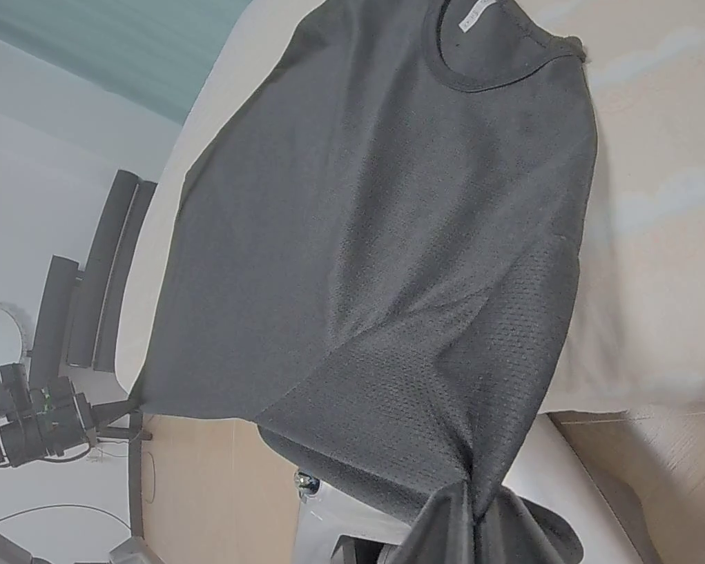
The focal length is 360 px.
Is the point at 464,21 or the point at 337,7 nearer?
the point at 464,21

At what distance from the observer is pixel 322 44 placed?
373mm

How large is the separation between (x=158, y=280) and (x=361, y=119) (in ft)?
1.793

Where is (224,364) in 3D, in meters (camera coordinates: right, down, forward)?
(-0.119, 0.072, 0.327)

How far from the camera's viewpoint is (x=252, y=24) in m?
0.948

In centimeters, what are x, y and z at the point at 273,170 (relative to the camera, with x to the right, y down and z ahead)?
(-8.1, -10.9, 35.8)

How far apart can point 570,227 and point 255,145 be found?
0.384 m

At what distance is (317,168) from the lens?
0.291 metres

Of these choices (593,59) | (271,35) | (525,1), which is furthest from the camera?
(271,35)

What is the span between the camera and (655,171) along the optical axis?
104mm

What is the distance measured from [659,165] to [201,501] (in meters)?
1.795

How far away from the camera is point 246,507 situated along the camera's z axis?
1101 mm

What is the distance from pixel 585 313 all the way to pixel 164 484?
230.7 centimetres

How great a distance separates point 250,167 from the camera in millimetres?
403

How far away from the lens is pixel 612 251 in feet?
0.366

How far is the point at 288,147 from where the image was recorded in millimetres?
348

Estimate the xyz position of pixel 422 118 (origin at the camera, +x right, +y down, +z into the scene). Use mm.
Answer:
(37, -98, 203)

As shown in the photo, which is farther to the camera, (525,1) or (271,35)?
(271,35)

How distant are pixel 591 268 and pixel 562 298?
35 millimetres

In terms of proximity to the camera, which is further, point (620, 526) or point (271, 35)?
point (271, 35)

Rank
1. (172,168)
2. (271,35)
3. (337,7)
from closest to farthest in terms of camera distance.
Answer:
(337,7), (271,35), (172,168)

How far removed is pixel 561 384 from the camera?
133mm

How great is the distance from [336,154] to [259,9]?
1.126 m
